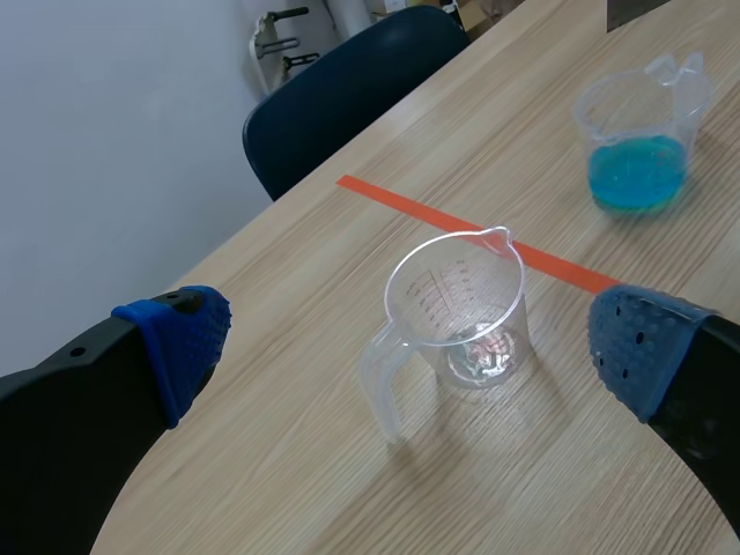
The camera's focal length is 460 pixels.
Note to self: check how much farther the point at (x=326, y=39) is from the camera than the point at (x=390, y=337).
2212 mm
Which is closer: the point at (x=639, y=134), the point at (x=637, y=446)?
the point at (x=637, y=446)
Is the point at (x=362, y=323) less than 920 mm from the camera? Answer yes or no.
yes
